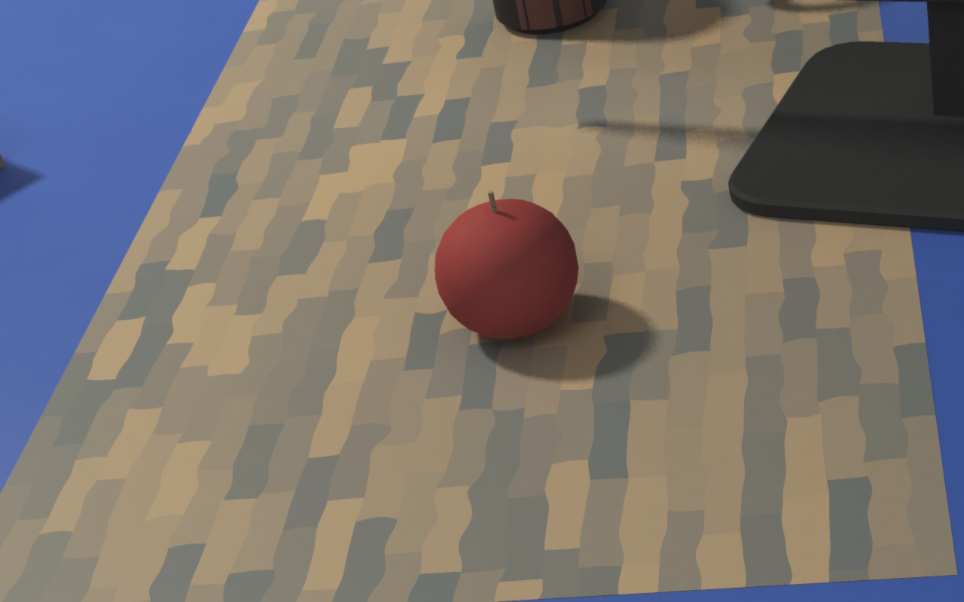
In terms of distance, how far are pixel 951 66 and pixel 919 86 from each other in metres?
0.047

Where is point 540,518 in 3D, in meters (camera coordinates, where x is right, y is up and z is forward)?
(0.023, -0.084, 0.726)

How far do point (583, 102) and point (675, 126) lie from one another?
6.6cm

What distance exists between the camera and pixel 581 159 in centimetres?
96.7

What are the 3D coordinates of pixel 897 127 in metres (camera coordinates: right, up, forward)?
(0.203, 0.085, 0.913)

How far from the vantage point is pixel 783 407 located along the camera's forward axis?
0.757 meters

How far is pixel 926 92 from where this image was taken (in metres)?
0.937

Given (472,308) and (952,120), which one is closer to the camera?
(472,308)

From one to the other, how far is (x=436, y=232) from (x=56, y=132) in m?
0.306

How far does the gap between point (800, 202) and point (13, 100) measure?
0.539 meters

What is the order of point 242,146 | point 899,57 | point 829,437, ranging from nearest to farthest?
point 829,437 < point 899,57 < point 242,146

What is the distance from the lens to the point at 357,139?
103.4 centimetres

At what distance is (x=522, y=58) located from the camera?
1.084 meters

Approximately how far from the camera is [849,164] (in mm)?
892

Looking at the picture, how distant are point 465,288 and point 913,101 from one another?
0.272 metres

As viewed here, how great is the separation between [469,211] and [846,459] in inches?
8.04

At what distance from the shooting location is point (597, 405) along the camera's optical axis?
2.565 feet

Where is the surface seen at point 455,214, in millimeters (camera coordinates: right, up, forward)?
(-13, 44, 942)

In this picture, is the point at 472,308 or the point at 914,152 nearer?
the point at 472,308

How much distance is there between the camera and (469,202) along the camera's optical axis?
0.950m

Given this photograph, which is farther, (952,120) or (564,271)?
(952,120)

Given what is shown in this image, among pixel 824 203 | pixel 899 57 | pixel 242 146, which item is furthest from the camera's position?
pixel 242 146

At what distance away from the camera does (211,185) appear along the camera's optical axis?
1020 mm
